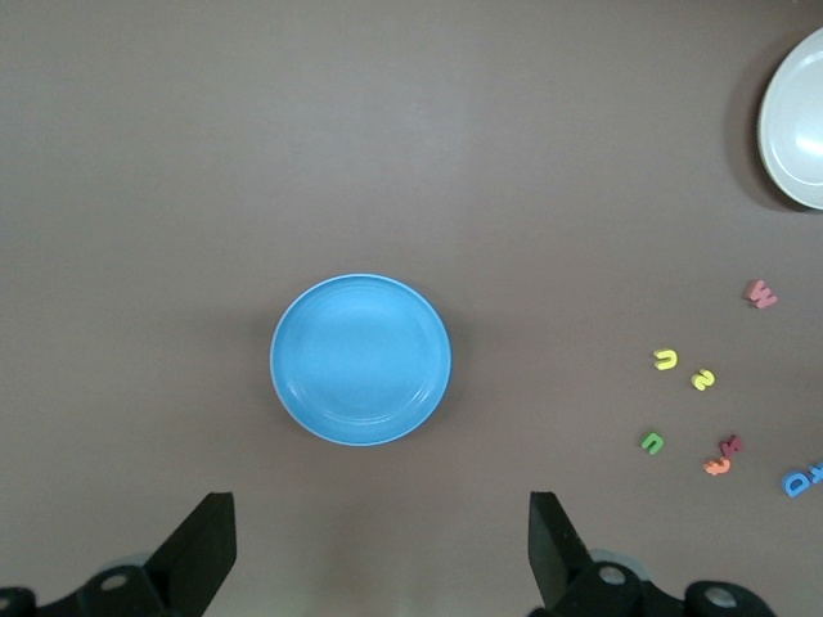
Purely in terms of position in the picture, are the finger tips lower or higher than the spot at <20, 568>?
higher
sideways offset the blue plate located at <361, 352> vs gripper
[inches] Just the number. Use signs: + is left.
2.0
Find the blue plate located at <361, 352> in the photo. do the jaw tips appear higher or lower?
lower
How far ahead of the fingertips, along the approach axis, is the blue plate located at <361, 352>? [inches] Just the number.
15.9
